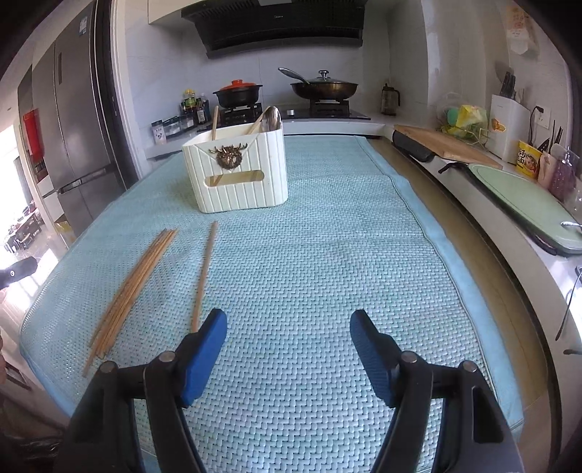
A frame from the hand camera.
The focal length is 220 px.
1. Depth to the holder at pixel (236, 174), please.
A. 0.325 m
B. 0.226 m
A. 0.325 m
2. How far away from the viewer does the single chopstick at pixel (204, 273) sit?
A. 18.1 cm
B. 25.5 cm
B. 25.5 cm
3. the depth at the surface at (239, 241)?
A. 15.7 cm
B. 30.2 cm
B. 30.2 cm
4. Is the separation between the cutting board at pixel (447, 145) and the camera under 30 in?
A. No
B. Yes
B. Yes
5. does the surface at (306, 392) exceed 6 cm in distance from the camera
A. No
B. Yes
B. Yes
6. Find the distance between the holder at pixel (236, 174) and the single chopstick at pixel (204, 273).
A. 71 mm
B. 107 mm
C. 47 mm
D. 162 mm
D. 162 mm
